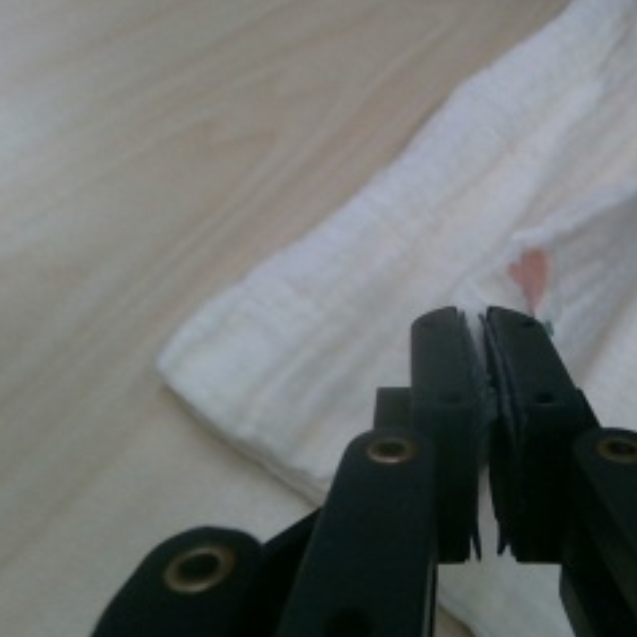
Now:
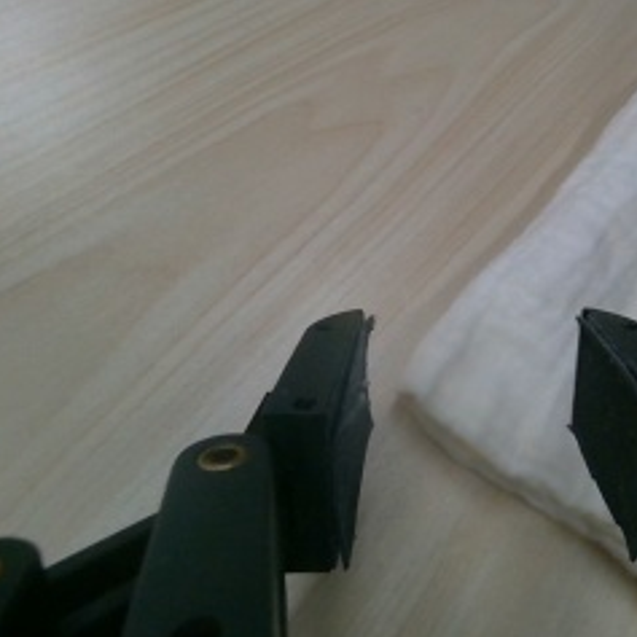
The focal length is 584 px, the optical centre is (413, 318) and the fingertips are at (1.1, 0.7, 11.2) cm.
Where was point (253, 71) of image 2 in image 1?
[161, 99]
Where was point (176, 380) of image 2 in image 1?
[85, 358]
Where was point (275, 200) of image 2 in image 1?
[178, 204]
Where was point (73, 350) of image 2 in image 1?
out of view
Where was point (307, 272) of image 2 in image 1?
[204, 262]
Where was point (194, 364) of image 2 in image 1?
[102, 343]
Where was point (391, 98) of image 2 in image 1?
[283, 112]
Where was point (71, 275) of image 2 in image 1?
out of view
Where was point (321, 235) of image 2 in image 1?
[217, 230]
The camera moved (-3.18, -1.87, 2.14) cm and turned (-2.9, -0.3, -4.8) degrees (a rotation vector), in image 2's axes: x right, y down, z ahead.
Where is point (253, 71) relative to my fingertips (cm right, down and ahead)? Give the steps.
In image 1: (161, 99)
Lens distortion: small
Corrected for the turn = (161, 99) rotated by (2.9, 0.3, 4.8) degrees = (180, 44)
Disparity in x = 180 - 253 = -73 px
Pixels from centre = 180 - 413 = -233 px
Depth = (focal length × move right - pixels from centre × move ahead) / disparity = (584 × (-3.18) - (-233) × 2.14) / (-73) = (-1857.12 - (-498.62)) / (-73) = -1358.5 / (-73) = 18.6 cm
Right of the camera = (x - centre x) × depth / focal length = (253 - 413) × 18.6 / 584 = -5.1 cm
Down from the camera = (y - centre y) × depth / focal length = (71 - 318) × 18.6 / 584 = -7.9 cm
Offset = (right, down, depth) - fingertips = (-5.1, -7.9, 18.6) - (1.1, 0.7, 11.2) = (-6.2, -8.6, 7.4) cm
Is that point where the fingertips would close? no
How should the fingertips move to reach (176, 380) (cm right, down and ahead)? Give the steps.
In image 1: (85, 358)
Lens distortion: small
Corrected for the turn = (85, 358) rotated by (2.9, 0.3, 4.8) degrees = (88, 301)
Disparity in x = 88 - 176 = -88 px
Pixels from centre = 88 - 413 = -325 px
Depth = (focal length × move right - pixels from centre × move ahead) / disparity = (584 × (-3.18) - (-325) × 2.14) / (-88) = (-1857.12 - (-695.5)) / (-88) = -1161.62 / (-88) = 13.2 cm
Right of the camera = (x - centre x) × depth / focal length = (176 - 413) × 13.2 / 584 = -5.4 cm
Down from the camera = (y - centre y) × depth / focal length = (380 - 318) × 13.2 / 584 = 1.4 cm
Offset = (right, down, depth) - fingertips = (-5.4, 1.4, 13.2) - (1.1, 0.7, 11.2) = (-6.5, 0.7, 2.0) cm
Is that point where the fingertips would close? no
